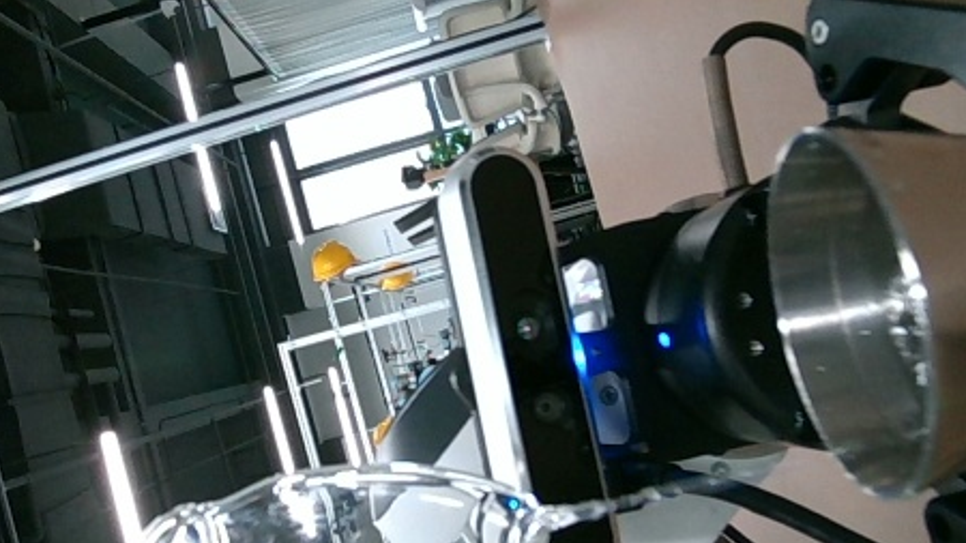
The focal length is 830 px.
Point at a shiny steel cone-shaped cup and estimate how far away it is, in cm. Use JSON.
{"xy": [945, 265], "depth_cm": 11.1}
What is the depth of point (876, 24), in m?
0.16
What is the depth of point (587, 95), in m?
1.15
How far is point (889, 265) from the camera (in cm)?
13.0
